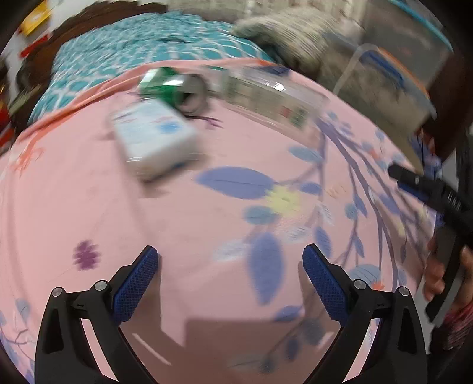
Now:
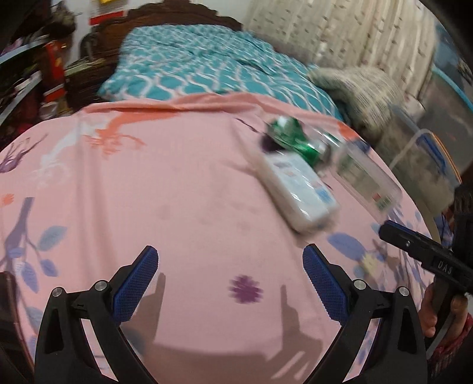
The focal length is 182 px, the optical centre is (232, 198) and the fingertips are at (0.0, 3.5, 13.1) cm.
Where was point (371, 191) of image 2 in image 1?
[275, 106]
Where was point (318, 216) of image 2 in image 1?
[153, 152]
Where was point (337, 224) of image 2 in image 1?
[216, 157]
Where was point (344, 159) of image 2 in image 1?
[228, 83]
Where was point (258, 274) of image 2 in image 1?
[98, 236]
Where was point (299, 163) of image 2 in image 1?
[148, 106]
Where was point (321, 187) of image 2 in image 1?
[169, 120]
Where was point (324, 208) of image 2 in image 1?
[164, 141]
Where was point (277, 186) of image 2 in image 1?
[118, 139]
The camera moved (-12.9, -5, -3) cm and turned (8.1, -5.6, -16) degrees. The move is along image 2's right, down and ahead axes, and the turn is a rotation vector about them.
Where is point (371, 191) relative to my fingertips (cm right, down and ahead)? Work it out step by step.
Match in image 1: (275, 106)
Lens distortion: too large to triangulate
Depth by eye ≈ 22.8 cm
Right of the camera ≈ 22.4 cm
Down from the camera ≈ -1.2 cm
Offset = (right, down, depth) − fingertips = (22.4, -1.2, 22.8) − (0.0, 3.5, 13.1) = (22.4, -4.7, 9.7) cm
Between the fingers? no
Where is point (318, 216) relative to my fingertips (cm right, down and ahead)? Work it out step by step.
Match in image 1: (153, 152)
Lens distortion: too large to triangulate
Depth by eye ≈ 17.0 cm
Right of the camera ≈ 8.8 cm
Down from the camera ≈ 1.8 cm
Offset = (right, down, depth) − fingertips = (8.8, 1.8, 17.0) − (0.0, 3.5, 13.1) = (8.8, -1.7, 3.9) cm
Between the fingers? no
